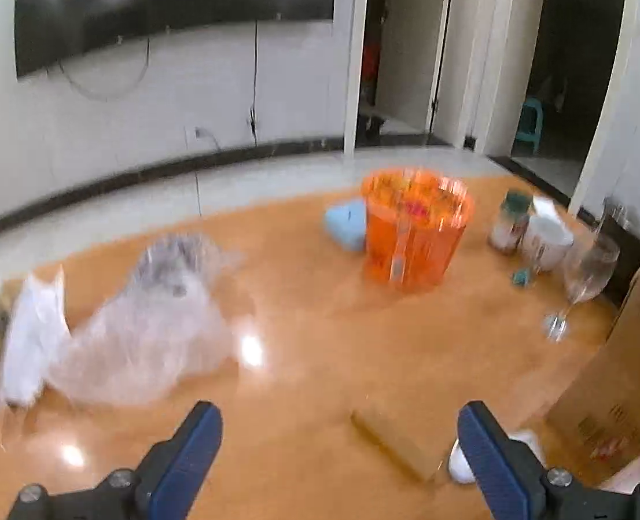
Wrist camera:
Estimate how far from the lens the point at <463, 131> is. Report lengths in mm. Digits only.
2320
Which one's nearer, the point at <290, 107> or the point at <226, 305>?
point at <226, 305>
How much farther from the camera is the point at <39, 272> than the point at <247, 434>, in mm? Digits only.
168
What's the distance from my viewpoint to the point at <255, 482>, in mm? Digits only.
239
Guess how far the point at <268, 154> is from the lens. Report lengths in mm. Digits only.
1954
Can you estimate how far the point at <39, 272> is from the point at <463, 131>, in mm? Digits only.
2574
